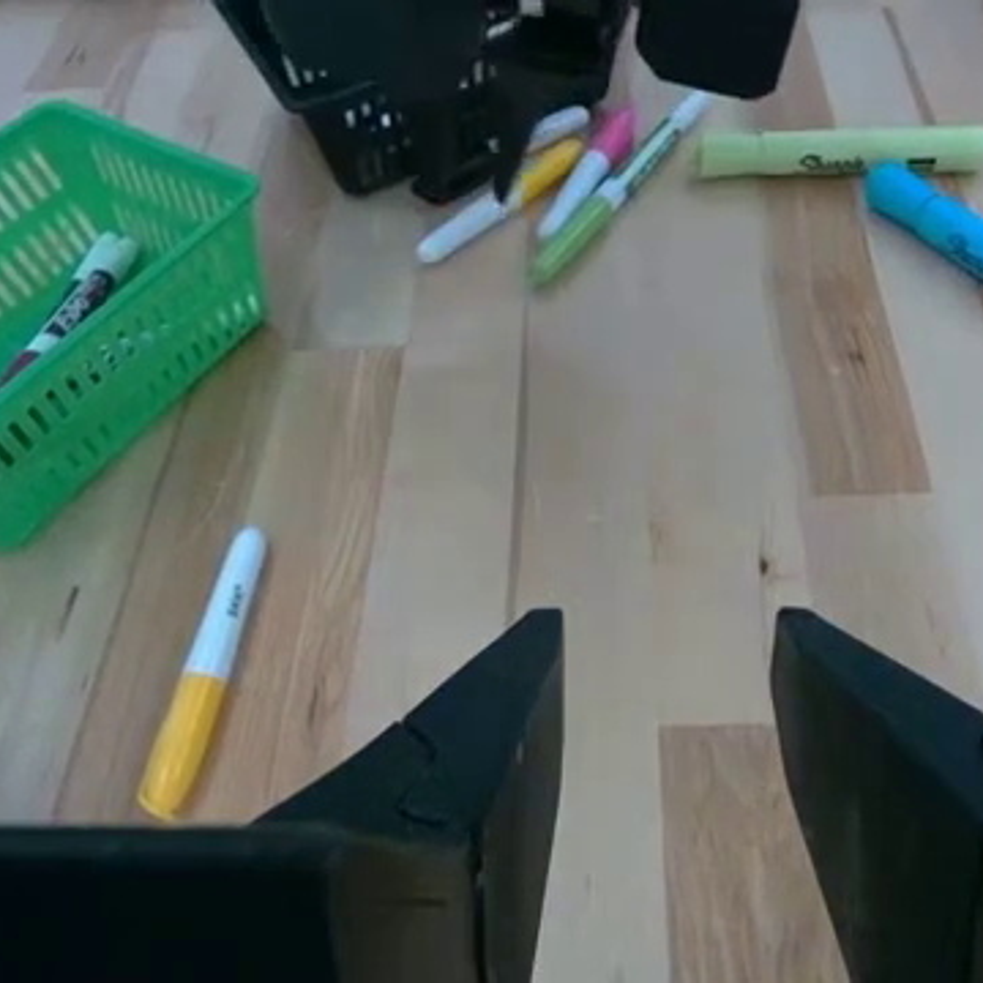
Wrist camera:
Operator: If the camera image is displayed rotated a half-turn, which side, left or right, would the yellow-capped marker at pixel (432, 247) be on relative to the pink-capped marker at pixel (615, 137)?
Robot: right
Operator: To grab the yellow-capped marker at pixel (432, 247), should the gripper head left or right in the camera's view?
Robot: left
